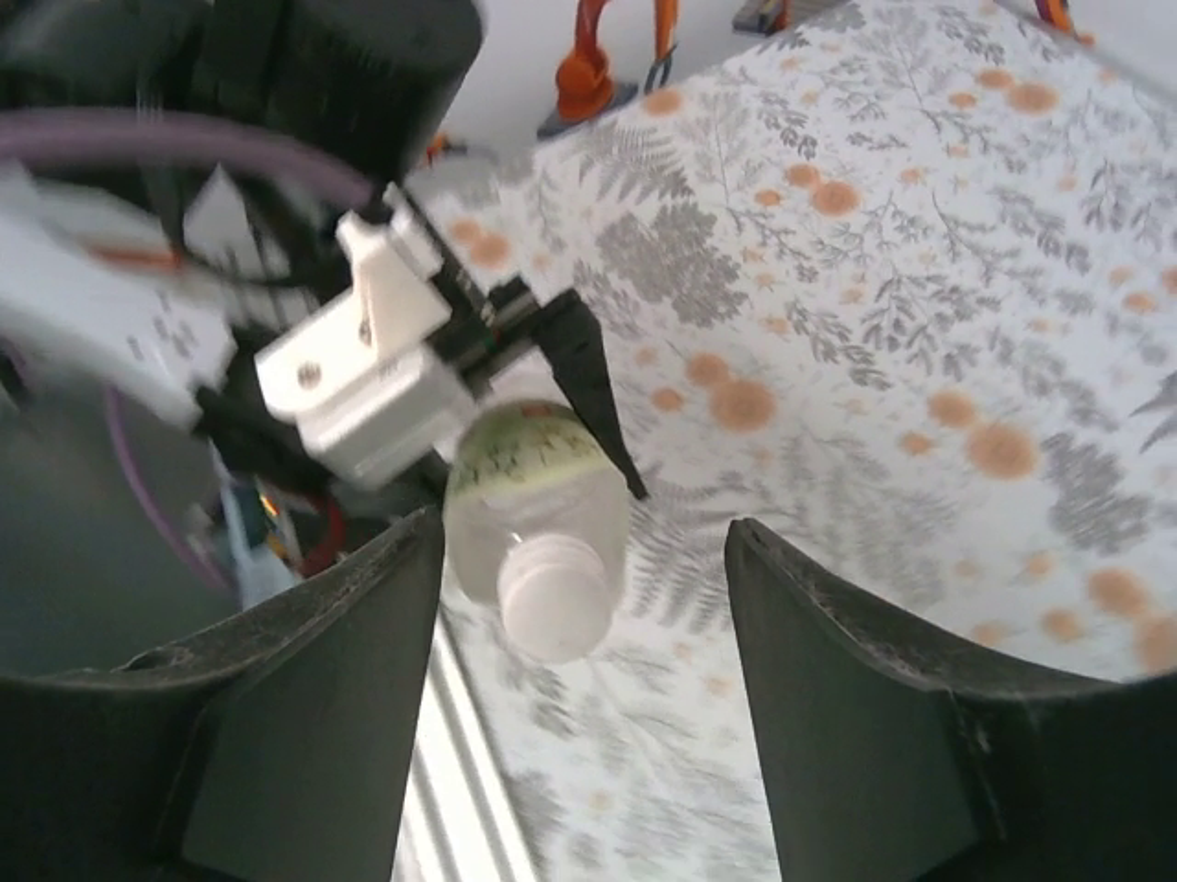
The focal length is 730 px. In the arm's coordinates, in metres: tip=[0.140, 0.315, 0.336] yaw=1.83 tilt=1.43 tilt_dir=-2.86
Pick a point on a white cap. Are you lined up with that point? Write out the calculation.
White cap: at (554, 579)
Spot straight below the gripper: (623, 611)
Offset right in the image: about -0.016 m
Offset up in the image: about 0.006 m
Image right, in the arm's axes = (cos(yaw), sin(yaw)) = (cos(1.83), sin(1.83)) = (-0.256, 0.967)
Image up, in the arm's axes = (-sin(yaw), cos(yaw)) = (-0.967, -0.256)
Move = offset right * image right + offset up * image up = -0.016 * (-0.256, 0.967) + 0.006 * (-0.967, -0.256) = (-0.002, -0.017) m
Goal = tip + move = (0.140, 0.315) + (-0.002, -0.017) = (0.138, 0.298) m
Distance to move = sqrt((-0.002)^2 + (-0.017)^2) = 0.017 m
Lined up (within 0.02 m)? 0.017 < 0.02, so yes
